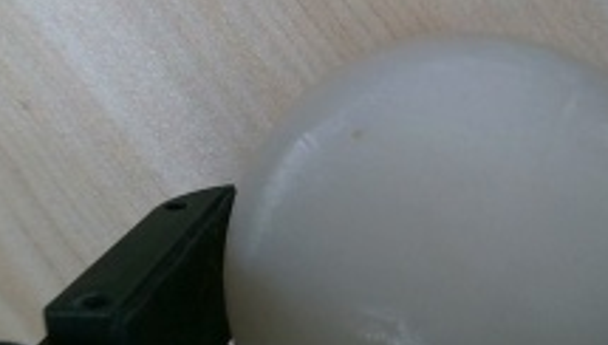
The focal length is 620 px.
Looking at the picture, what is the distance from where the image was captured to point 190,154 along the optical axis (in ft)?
0.384

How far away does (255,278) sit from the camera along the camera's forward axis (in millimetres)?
78

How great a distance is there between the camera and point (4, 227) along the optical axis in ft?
0.414

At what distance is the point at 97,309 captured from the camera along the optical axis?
0.067 meters

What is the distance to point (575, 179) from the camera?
0.067 meters

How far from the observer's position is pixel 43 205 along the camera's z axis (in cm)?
12.4

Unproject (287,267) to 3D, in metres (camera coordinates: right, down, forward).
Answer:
(-0.002, 0.012, 0.076)

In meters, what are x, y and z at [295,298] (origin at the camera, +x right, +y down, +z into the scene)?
(-0.001, 0.015, 0.076)

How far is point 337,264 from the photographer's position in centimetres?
7.4

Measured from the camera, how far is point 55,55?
4.71 inches

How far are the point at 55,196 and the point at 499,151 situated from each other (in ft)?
0.287

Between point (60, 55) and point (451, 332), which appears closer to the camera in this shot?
point (451, 332)

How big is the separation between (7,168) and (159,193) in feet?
0.096

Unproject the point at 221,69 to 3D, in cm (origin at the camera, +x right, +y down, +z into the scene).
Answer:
(-1.4, -1.8, 11.4)

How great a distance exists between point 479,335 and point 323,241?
0.021 meters

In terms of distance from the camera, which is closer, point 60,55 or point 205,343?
point 205,343

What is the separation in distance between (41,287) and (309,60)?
6.7cm

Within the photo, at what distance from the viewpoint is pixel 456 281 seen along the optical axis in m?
0.070

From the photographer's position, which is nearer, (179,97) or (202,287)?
(202,287)

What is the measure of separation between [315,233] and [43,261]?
7.2 cm
